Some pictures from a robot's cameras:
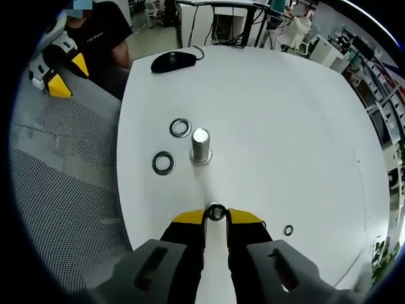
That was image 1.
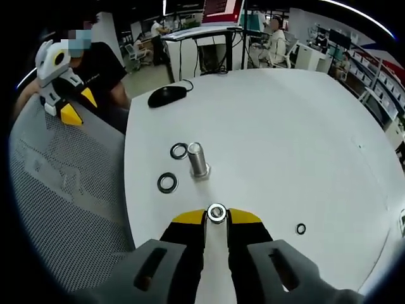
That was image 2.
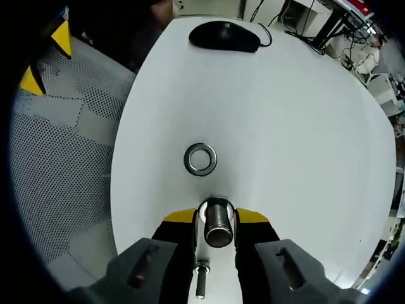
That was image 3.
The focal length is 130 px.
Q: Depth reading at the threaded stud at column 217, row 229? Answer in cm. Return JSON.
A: {"value_cm": 7.5}
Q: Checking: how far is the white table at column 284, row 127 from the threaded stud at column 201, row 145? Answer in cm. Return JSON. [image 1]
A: {"value_cm": 18.5}
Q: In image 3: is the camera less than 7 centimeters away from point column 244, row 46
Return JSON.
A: {"value": false}
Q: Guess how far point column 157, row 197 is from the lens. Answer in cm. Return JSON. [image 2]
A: {"value_cm": 19.0}
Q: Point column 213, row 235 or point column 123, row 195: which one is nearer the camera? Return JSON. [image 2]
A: {"value": "point column 213, row 235"}
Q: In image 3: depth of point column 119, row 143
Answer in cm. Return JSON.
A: {"value_cm": 15.1}
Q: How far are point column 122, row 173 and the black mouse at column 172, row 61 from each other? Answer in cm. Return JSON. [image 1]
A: {"value_cm": 26.0}
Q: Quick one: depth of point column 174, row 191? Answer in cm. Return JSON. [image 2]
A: {"value_cm": 19.5}
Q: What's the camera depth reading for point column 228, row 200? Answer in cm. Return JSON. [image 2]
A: {"value_cm": 18.2}
